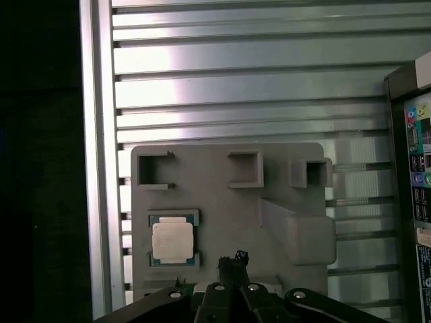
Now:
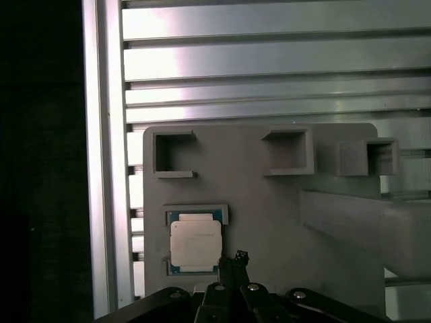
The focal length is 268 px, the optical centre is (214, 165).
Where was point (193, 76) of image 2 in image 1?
[173, 103]
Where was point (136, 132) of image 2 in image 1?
[126, 150]
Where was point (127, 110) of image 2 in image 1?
[118, 132]
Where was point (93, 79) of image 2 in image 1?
[90, 107]
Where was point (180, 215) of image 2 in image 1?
[160, 218]
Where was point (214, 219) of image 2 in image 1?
[187, 221]
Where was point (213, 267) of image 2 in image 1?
[186, 260]
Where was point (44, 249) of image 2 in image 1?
[47, 246]
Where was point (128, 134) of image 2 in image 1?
[119, 152]
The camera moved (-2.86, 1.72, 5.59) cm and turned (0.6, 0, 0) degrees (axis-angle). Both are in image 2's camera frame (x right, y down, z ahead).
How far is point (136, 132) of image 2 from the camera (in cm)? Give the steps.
Match in image 1: (126, 150)
Lens distortion: small
With the camera's turn undone = (126, 150) rotated by (-0.6, 0, 0) degrees = (126, 153)
Parallax in y = 153 - 132 = 21 px
Pixels from centre = 153 - 165 = -12 px
Depth = (focal length × move down - pixels from centre × move ahead) / parallax = (268 × 1.72 - (-12) × 5.59) / 21 = (460.96 - (-67.08)) / 21 = 528.04 / 21 = 25.1 cm
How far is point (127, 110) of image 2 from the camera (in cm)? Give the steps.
Match in image 1: (118, 132)
Lens distortion: small
With the camera's turn undone = (118, 132) rotated by (-0.6, 0, 0) degrees = (118, 135)
Parallax in y = 135 - 110 = 25 px
Pixels from centre = 135 - 165 = -30 px
Depth = (focal length × move down - pixels from centre × move ahead) / parallax = (268 × 1.72 - (-30) × 5.59) / 25 = (460.96 - (-167.7)) / 25 = 628.66 / 25 = 25.1 cm
